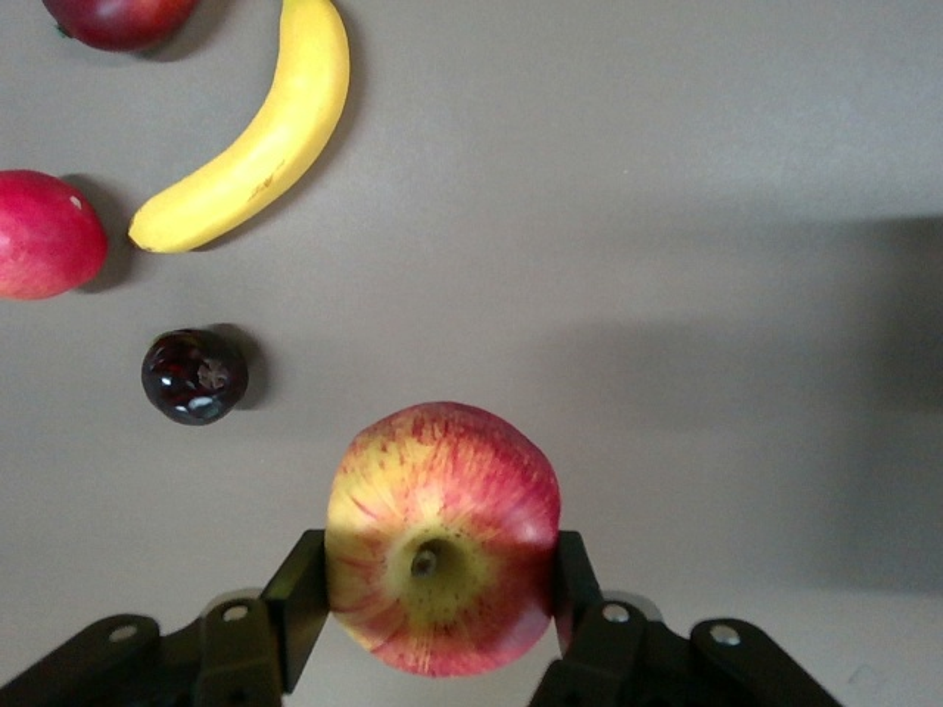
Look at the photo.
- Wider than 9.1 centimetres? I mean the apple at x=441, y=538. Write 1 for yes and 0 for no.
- 0
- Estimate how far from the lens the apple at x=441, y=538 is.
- 14.3 centimetres
